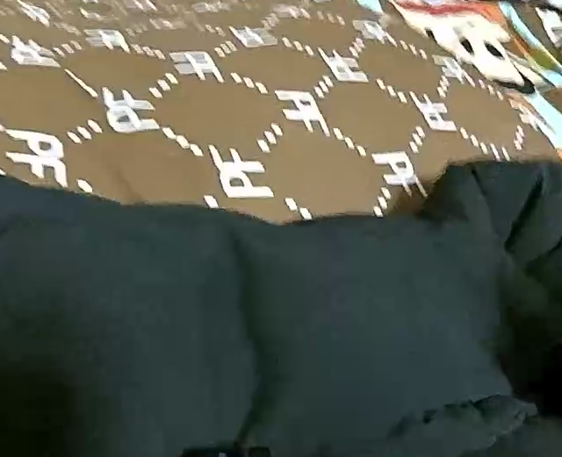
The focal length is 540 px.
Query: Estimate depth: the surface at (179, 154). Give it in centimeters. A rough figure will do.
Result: 27 centimetres
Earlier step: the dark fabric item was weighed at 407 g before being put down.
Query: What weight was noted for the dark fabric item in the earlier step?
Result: The dark fabric item was noted as weighing 407 g.
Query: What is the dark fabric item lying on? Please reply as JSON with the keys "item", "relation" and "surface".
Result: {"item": "dark fabric item", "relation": "on", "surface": "patterned cloth"}
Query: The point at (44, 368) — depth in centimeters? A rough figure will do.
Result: 10 centimetres
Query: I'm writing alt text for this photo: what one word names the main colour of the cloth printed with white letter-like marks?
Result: Brown
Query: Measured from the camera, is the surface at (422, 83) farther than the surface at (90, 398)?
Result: yes
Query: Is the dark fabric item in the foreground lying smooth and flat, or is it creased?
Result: Creased
